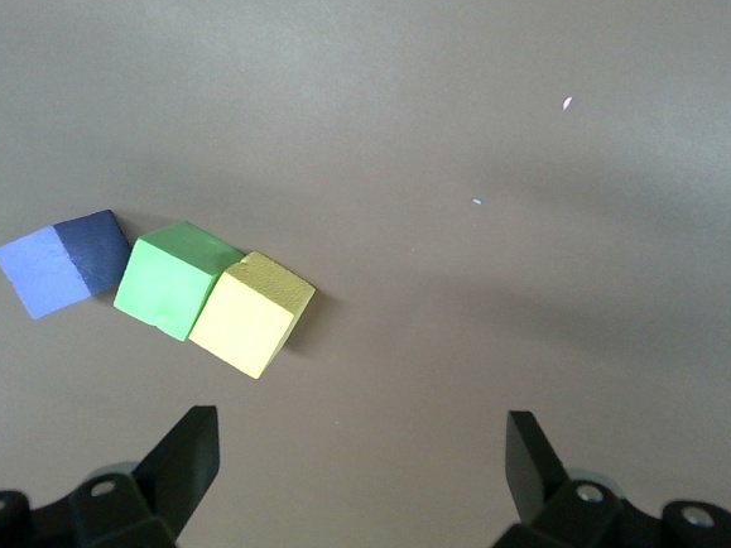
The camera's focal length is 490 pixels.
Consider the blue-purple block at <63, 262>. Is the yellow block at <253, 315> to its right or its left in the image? Right.
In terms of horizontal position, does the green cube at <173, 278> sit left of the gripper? Yes.
